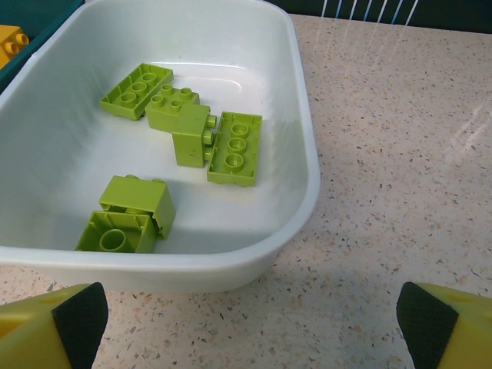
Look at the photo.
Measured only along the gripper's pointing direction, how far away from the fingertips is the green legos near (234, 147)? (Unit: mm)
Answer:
About 135 millimeters.
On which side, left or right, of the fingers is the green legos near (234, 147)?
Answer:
Left.
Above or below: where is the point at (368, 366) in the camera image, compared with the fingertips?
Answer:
Below.
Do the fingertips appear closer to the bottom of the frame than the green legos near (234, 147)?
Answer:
Yes.
